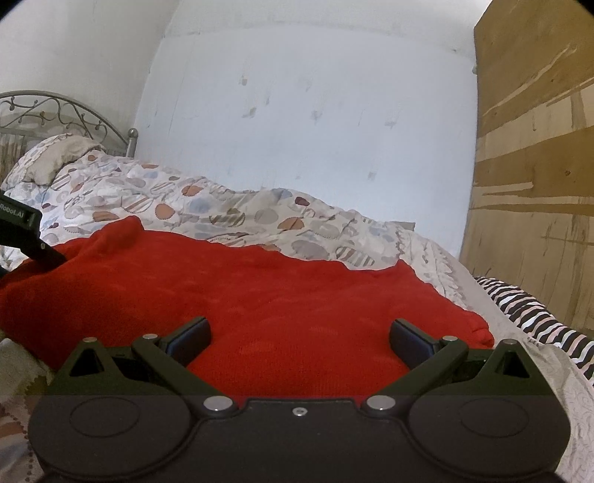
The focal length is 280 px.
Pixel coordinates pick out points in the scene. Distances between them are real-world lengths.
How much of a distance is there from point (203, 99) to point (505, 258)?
195.8 centimetres

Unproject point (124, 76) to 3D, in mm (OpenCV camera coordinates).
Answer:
(-1244, -1208, 1455)

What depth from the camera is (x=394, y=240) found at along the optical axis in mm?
636

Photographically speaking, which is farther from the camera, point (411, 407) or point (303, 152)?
point (303, 152)

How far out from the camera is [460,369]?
0.070 meters

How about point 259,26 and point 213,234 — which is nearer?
point 213,234

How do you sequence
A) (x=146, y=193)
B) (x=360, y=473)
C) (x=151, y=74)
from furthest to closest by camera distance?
(x=151, y=74) → (x=146, y=193) → (x=360, y=473)

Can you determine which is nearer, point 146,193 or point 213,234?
point 213,234

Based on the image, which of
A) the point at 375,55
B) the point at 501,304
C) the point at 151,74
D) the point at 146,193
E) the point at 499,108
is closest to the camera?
the point at 501,304

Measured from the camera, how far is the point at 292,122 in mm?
1553

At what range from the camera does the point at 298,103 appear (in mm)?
1534

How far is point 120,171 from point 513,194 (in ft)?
5.013

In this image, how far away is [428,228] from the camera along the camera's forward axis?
57.60 inches

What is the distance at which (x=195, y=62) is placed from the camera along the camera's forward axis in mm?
1624

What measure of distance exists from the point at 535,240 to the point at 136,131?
2437 millimetres

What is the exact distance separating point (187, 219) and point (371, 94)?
1.374 m

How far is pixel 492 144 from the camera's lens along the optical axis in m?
1.134

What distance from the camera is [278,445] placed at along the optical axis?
41 mm

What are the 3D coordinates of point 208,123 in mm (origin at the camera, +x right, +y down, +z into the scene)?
(-576, -777, 1647)

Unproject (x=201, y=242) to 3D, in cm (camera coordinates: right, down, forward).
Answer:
(-12.0, 0.1, 33.6)

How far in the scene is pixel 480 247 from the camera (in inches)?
46.52

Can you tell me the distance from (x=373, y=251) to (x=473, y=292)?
231 mm

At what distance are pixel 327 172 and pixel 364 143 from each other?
27.8 cm
